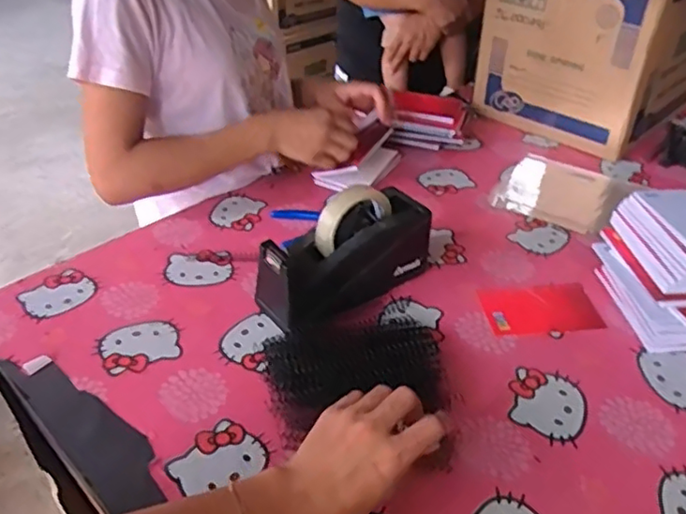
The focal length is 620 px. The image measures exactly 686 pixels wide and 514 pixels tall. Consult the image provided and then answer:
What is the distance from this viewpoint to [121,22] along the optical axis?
753 mm

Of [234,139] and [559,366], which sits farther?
[234,139]

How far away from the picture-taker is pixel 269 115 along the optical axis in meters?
0.862

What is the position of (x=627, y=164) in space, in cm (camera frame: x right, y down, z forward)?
(46.5, -15.1, 101.4)

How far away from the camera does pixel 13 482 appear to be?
150.2cm

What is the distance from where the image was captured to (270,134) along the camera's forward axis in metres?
0.872

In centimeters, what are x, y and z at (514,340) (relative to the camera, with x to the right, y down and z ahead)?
(19.0, 9.3, 68.4)

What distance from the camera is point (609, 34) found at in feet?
3.094

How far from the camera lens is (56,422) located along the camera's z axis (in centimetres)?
58.7

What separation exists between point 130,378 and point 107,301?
0.133 meters

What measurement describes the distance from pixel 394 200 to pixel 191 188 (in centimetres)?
29.6

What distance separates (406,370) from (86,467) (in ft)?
0.990

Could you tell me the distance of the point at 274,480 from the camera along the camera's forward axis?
1.490ft

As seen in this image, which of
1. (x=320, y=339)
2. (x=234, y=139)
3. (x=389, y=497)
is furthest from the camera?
(x=234, y=139)

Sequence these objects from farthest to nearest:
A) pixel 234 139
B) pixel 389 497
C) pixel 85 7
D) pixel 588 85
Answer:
pixel 588 85 > pixel 234 139 > pixel 85 7 > pixel 389 497

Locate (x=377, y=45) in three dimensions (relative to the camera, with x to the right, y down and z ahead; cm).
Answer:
(8.5, -52.7, 154.5)

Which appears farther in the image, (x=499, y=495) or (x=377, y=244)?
(x=377, y=244)

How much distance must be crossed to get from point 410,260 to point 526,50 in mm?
537

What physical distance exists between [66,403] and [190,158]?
14.49 inches

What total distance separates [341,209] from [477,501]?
31.8cm

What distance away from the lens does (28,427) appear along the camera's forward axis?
1.938 ft

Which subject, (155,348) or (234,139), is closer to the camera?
(155,348)

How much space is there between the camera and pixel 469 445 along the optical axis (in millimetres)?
563
